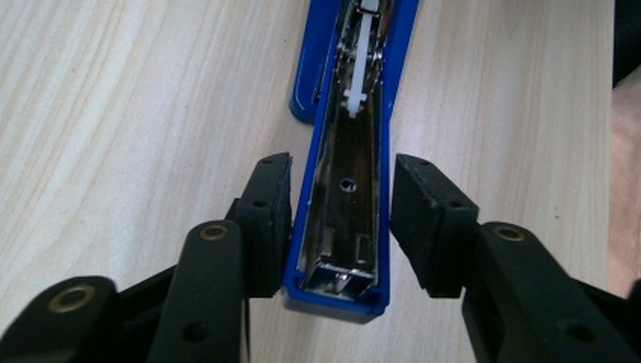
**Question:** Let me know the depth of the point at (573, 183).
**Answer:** 6.7 inches

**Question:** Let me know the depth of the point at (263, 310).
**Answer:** 5.6 inches

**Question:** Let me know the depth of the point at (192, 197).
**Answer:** 5.8 inches

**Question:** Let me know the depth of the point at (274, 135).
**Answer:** 6.2 inches

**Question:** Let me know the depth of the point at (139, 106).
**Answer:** 6.0 inches

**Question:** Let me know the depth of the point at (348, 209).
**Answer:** 3.1 inches

